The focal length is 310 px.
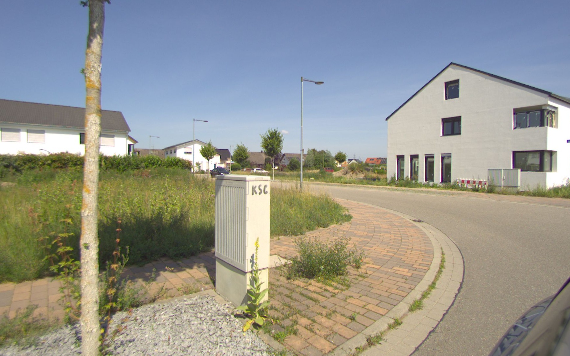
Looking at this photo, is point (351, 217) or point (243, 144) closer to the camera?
point (351, 217)

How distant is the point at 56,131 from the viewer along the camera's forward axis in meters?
34.7

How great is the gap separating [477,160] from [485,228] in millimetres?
17115

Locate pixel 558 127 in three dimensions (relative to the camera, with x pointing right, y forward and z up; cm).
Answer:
(1765, 2019, 316)

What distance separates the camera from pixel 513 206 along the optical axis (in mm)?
12653

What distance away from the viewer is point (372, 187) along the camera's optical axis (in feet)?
75.0

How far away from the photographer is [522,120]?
79.2 ft

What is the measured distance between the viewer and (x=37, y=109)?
3676cm

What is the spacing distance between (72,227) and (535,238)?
9.77m

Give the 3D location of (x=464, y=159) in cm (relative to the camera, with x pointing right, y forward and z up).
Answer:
(1373, 2378, 132)

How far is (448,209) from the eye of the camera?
12278 millimetres

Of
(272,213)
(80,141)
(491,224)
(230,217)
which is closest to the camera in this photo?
(230,217)

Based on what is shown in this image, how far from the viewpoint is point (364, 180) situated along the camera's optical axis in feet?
97.4

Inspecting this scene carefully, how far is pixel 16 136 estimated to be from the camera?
32.6 metres

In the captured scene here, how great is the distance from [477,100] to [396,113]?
22.7 feet

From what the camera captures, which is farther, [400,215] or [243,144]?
[243,144]

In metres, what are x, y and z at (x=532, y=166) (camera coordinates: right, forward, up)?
(16.27, 20.55, 0.76)

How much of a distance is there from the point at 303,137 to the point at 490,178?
38.1 ft

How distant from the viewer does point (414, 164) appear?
1110 inches

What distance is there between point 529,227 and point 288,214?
6.62 m

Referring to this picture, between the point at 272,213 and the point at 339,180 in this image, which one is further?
the point at 339,180

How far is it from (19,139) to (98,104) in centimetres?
4142

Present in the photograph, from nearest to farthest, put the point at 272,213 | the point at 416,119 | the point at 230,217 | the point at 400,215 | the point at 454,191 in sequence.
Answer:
the point at 230,217 < the point at 272,213 < the point at 400,215 < the point at 454,191 < the point at 416,119
